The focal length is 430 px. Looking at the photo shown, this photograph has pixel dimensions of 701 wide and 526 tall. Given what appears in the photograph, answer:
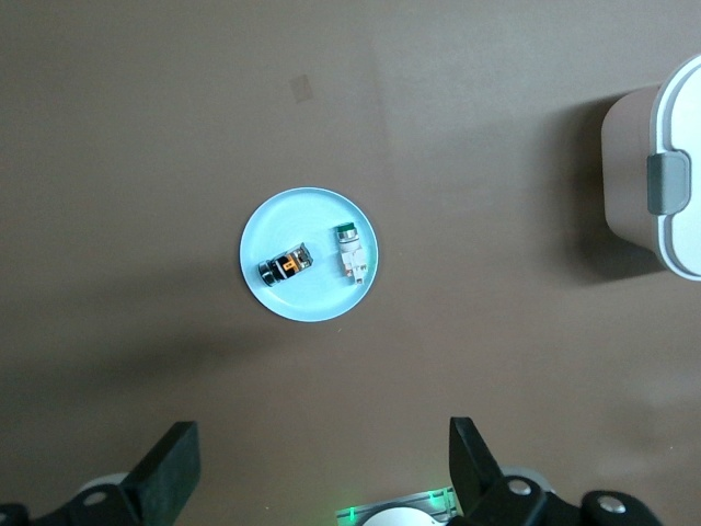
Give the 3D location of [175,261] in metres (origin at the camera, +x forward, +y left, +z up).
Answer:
(0.581, 0.245, 0.009)

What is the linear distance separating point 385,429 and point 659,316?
0.452 meters

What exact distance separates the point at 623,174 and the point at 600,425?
40.8cm

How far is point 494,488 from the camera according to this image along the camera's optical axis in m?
0.107

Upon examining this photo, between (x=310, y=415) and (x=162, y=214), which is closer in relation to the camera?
(x=162, y=214)

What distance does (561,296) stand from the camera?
24.45 inches

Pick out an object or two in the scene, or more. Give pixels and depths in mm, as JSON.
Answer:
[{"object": "orange switch", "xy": [285, 266], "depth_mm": 554}, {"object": "white lidded box", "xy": [680, 132], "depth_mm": 423}, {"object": "light blue plate", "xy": [318, 306], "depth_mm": 601}, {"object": "small white-and-green component", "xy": [351, 252], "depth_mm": 555}]

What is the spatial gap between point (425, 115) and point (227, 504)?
2.172ft

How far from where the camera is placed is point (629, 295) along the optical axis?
0.626 meters

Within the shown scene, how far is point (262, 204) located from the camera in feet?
1.865

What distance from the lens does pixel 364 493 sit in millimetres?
684

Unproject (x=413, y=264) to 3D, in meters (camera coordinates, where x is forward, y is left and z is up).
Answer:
(0.599, -0.083, 0.004)

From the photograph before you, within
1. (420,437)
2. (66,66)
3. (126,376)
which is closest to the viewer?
(66,66)

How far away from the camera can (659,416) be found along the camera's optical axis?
0.678 meters

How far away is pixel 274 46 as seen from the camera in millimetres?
524

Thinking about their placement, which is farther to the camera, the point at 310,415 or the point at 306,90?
the point at 310,415

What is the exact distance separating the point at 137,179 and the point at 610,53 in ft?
2.091

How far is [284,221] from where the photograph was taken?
1.879 feet
